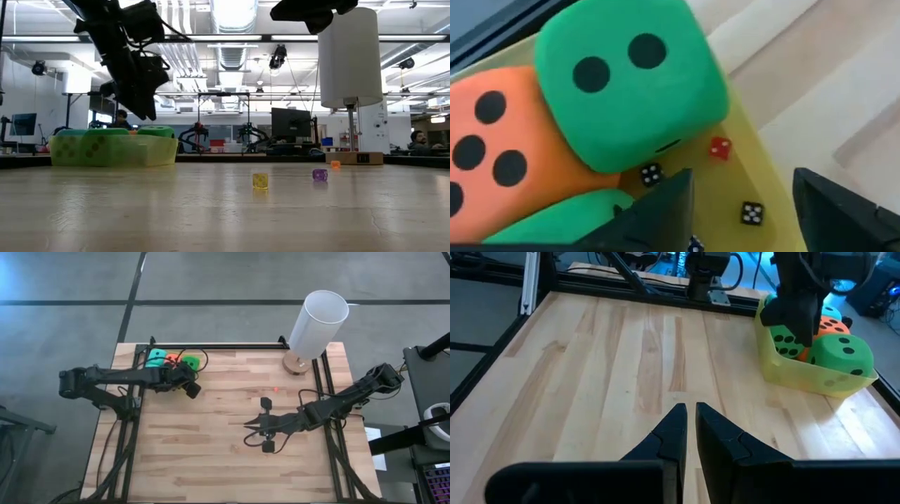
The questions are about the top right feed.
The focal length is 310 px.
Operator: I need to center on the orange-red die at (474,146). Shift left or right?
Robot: Left
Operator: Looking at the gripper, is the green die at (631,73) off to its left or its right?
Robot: Left
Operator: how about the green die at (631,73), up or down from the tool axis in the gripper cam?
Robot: Up
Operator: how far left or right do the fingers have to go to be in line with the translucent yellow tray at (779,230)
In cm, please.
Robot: Right 3.0 centimetres
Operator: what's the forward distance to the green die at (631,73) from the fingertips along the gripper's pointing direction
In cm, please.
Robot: 4.2 centimetres
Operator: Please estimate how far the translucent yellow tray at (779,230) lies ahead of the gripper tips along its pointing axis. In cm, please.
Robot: 6.6 centimetres
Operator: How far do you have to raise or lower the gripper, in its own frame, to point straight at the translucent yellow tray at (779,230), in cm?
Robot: Down 7.7 centimetres
